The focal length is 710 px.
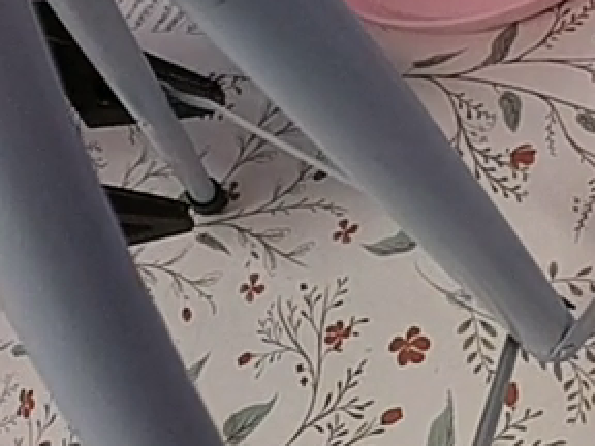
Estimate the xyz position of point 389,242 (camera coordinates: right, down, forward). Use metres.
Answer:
(0.040, 0.009, 0.308)

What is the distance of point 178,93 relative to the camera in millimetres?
285

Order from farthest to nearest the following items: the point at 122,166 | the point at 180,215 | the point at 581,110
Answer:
the point at 122,166 → the point at 581,110 → the point at 180,215

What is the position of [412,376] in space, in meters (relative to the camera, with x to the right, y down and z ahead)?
(0.045, 0.061, 0.273)

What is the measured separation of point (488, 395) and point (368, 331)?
62 mm

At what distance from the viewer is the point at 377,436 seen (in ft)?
0.886

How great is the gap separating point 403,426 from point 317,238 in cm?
10.3

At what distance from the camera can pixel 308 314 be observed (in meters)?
0.316

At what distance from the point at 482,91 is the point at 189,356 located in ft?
0.628

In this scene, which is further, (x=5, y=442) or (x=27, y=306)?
(x=5, y=442)

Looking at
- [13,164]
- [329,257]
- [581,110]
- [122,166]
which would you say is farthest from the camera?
[122,166]

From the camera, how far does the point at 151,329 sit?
6.5 centimetres

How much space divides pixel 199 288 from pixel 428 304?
0.428 feet

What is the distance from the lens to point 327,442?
0.921 feet

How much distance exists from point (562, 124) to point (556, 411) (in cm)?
12.3

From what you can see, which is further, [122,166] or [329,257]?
[122,166]

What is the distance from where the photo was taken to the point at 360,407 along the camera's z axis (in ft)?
0.918

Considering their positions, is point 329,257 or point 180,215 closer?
point 180,215

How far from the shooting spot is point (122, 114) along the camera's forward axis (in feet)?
0.999

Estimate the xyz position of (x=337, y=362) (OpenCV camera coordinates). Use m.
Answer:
(0.017, 0.059, 0.295)

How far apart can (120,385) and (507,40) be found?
0.990ft

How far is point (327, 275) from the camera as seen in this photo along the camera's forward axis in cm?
31.9

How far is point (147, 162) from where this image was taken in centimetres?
43.8
